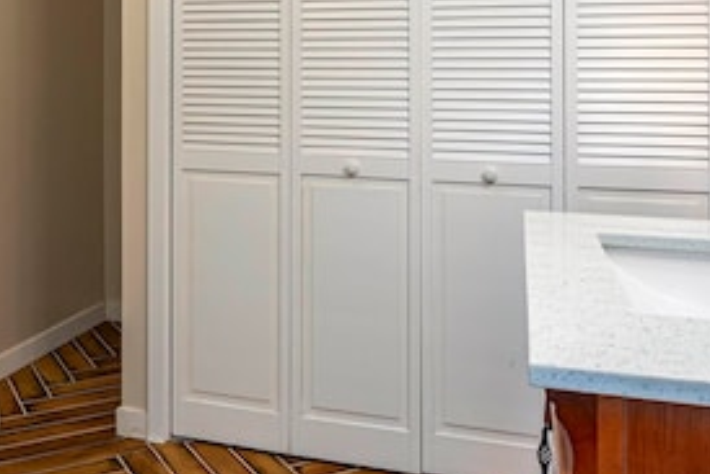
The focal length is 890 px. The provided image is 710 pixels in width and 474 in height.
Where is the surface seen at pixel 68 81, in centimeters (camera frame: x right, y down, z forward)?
(-119, -65, 356)

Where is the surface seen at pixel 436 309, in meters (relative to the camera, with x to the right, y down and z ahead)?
(0.21, 0.20, 2.56)

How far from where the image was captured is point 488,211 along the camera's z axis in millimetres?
2522

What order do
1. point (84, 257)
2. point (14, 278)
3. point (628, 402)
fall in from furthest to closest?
point (84, 257)
point (14, 278)
point (628, 402)

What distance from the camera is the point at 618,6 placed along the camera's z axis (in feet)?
7.92

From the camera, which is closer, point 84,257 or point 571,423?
point 571,423

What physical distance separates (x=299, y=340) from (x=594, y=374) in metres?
1.90

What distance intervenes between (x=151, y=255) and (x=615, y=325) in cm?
193

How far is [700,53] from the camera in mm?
2397

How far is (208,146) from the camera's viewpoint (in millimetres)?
2632

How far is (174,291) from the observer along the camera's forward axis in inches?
106

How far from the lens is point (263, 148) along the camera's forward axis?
261 cm

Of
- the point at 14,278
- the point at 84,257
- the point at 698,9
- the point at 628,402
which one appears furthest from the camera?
the point at 84,257

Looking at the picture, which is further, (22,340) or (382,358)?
(22,340)

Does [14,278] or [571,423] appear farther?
[14,278]

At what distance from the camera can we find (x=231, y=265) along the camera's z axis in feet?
8.75

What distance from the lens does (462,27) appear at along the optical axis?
8.14ft

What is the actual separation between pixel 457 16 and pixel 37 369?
2.02 m

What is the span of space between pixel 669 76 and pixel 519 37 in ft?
1.22

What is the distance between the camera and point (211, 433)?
2716mm

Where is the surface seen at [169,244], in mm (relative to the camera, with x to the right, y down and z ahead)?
(-566, 24, 2672)

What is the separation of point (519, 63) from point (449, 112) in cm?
22

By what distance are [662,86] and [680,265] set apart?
0.96 metres
